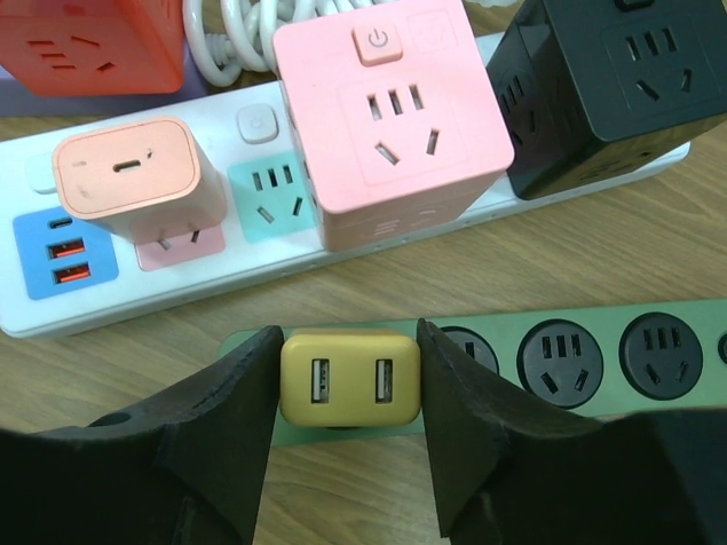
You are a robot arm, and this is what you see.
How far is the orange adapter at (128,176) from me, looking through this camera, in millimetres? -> 149 mm
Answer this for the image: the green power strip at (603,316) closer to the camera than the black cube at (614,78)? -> No
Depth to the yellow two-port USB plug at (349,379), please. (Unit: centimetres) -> 12.5 cm
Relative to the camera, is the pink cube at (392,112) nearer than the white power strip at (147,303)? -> Yes
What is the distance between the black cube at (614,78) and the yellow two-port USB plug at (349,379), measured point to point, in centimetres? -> 12.1 cm
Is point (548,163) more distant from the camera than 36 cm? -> No
